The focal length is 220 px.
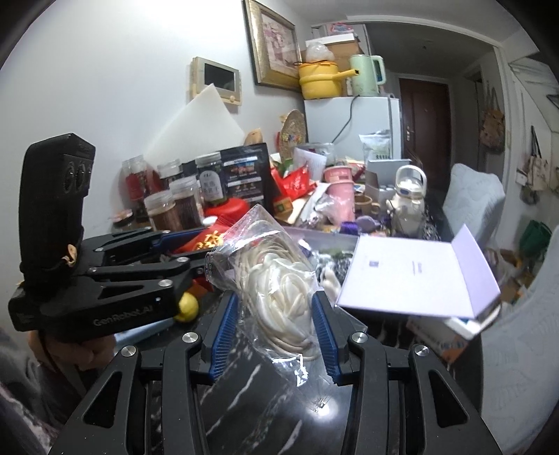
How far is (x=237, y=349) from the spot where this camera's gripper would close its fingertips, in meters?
0.245

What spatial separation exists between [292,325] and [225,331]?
0.032 metres

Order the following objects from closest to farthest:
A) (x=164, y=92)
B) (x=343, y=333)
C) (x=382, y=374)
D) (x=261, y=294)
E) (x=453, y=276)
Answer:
(x=382, y=374) → (x=343, y=333) → (x=261, y=294) → (x=453, y=276) → (x=164, y=92)

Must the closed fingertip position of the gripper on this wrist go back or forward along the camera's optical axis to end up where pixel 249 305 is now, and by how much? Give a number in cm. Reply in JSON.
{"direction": "back", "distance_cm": 2.5}

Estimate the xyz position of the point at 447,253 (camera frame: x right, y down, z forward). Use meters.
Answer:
(0.346, 0.030, 0.332)

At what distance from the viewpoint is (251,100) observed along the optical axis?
29.90 inches

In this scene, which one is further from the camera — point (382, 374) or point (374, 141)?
point (374, 141)

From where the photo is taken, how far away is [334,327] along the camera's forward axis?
8.0 centimetres

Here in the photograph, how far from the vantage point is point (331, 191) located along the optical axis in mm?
556

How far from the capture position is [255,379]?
0.265 m

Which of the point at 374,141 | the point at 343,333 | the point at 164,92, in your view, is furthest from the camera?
the point at 374,141

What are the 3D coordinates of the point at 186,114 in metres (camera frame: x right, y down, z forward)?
(-0.257, -0.355, 0.507)

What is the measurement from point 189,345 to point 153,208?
351mm

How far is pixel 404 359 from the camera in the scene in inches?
2.47

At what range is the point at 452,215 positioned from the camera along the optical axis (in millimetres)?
608

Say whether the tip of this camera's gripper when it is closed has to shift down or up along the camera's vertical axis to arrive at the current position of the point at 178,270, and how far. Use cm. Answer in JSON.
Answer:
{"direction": "up", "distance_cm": 1.9}

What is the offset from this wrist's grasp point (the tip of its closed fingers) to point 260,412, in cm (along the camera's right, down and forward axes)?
(-2.1, 19.4, 8.8)

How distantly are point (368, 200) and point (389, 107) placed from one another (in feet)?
1.982

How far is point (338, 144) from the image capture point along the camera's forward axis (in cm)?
102.9

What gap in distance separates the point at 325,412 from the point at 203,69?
2.832 feet

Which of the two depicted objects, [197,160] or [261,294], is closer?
[261,294]

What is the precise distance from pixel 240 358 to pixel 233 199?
34.6 centimetres

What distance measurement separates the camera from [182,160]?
53.2cm

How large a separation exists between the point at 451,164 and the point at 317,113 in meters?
3.290

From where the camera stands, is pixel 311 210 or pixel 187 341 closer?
pixel 187 341

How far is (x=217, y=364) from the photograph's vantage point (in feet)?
0.220

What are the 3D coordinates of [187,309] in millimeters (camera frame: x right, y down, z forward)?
(-161, 130, 354)
